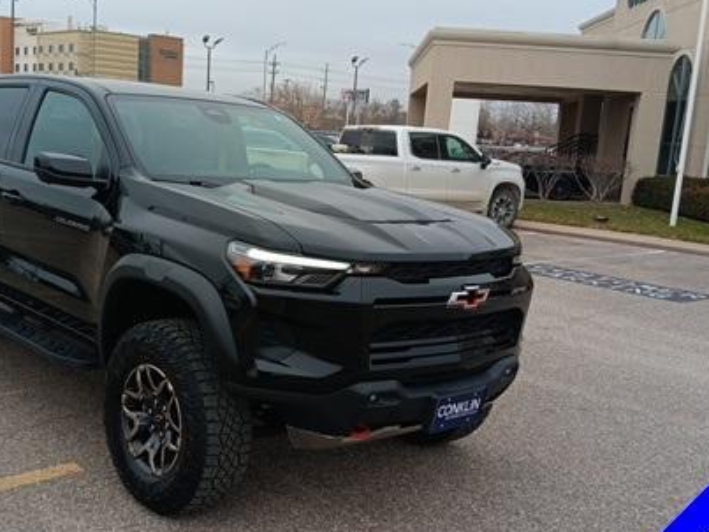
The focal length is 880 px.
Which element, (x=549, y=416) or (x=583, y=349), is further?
(x=583, y=349)

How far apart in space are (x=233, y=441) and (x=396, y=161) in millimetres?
13273

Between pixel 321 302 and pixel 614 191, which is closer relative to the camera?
pixel 321 302

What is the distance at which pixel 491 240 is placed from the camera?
13.3 ft

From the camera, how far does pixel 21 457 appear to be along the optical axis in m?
4.27

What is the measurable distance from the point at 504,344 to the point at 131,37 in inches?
2928

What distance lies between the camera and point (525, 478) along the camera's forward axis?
4611 mm

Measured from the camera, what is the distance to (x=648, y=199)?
2452 centimetres

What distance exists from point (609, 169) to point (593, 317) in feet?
56.3

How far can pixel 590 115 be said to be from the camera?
31.5 meters

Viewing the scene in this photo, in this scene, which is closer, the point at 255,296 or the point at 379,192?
the point at 255,296

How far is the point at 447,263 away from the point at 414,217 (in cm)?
49

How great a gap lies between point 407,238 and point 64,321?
6.47ft

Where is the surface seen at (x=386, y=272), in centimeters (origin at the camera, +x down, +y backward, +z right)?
(3, -348, 12)

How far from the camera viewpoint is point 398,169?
16.5 m

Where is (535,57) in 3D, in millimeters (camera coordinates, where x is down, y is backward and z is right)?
(-5603, -24539, 4840)

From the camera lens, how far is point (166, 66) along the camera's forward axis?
77.0 m

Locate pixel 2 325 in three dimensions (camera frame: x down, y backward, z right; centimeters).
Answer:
(33, -487, -201)

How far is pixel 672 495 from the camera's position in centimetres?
457

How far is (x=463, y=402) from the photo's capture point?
3733 millimetres

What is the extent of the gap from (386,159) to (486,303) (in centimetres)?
1276

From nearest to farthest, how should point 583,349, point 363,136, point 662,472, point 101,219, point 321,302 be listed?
point 321,302 < point 101,219 < point 662,472 < point 583,349 < point 363,136

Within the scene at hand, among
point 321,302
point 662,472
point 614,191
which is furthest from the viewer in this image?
point 614,191
